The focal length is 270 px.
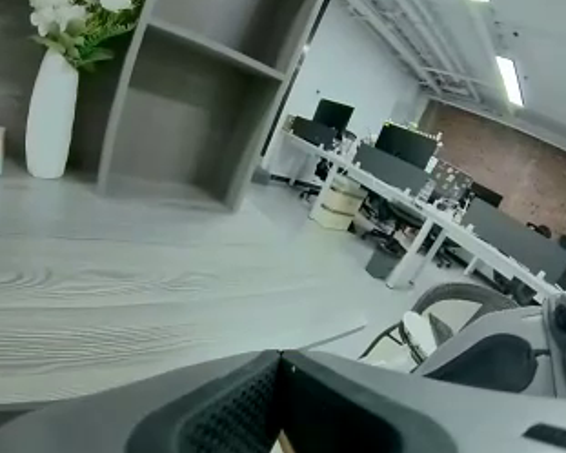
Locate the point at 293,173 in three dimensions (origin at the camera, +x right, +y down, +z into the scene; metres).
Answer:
(0.154, -0.741, 3.799)

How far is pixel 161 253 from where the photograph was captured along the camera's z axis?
1.069 feet

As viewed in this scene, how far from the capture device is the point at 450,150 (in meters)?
4.413

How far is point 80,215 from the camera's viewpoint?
12.43 inches

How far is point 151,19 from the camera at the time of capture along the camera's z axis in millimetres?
290

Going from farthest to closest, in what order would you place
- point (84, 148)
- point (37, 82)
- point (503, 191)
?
point (503, 191) → point (84, 148) → point (37, 82)

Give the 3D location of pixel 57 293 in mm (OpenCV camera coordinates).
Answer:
(-205, 62, 204)

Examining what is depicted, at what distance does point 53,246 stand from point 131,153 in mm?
279

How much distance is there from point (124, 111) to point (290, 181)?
3.451 meters

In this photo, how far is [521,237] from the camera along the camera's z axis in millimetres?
1531

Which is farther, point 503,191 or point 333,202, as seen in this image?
point 503,191

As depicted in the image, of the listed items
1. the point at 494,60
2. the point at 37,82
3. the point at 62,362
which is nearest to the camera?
the point at 62,362

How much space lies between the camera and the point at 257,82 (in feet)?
1.645

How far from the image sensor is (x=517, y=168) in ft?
11.853

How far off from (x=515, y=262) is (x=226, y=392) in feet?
7.188

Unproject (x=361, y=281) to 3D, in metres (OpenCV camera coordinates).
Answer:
(0.649, 0.455, 2.215)

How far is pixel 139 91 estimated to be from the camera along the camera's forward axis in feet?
1.399

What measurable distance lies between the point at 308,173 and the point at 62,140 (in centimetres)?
368.1

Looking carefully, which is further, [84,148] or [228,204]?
[228,204]

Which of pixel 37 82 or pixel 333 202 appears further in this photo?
pixel 333 202

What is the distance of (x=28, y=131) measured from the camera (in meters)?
0.305

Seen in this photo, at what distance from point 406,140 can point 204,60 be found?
227.7cm

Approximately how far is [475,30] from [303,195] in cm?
301.7
